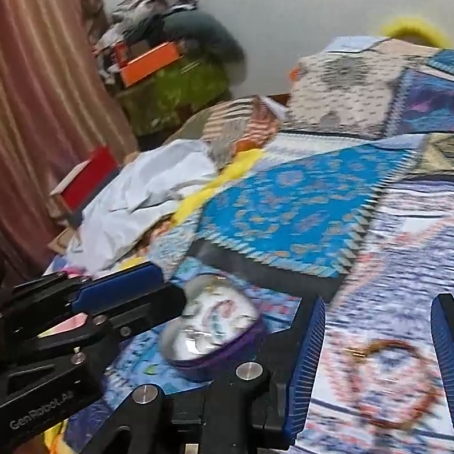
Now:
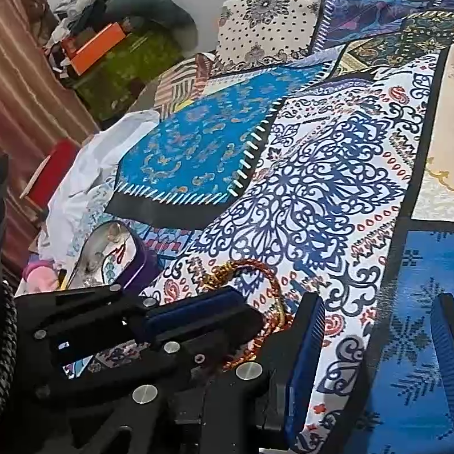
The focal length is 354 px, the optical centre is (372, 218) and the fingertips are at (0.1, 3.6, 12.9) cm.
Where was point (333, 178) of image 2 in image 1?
out of view
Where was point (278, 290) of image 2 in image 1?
[424, 368]
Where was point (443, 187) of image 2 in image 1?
out of view
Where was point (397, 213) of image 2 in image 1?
out of view
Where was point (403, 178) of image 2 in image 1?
out of view
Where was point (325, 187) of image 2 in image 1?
[453, 289]
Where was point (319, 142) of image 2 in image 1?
[443, 249]
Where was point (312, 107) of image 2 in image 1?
[413, 202]
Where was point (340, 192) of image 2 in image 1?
out of view
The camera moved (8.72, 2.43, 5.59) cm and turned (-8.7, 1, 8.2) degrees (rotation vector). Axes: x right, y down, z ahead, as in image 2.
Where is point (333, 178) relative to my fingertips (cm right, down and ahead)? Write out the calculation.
Match in image 1: out of view, so can't triangulate
Depth by eye ≈ 20.3 cm
Right of the camera = (x − centre x) × depth / focal length = (333 − 372) × 20.3 / 354 = -2.2 cm
Down from the camera = (y − centre y) × depth / focal length = (178 − 218) × 20.3 / 354 = -2.3 cm
Offset = (right, down, depth) − fingertips = (-2.2, -2.3, 20.3) − (0.1, 3.6, 12.9) = (-2.3, -5.9, 7.4) cm
Between the fingers? no
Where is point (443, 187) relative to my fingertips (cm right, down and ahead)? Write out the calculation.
Match in image 1: out of view, so can't triangulate
Depth by eye ≈ 19.3 cm
Right of the camera = (x − centre x) × depth / focal length = (443 − 372) × 19.3 / 354 = 3.9 cm
Down from the camera = (y − centre y) × depth / focal length = (187 − 218) × 19.3 / 354 = -1.7 cm
Offset = (right, down, depth) − fingertips = (3.9, -1.7, 19.3) − (0.1, 3.6, 12.9) = (3.8, -5.3, 6.4) cm
Between the fingers? no
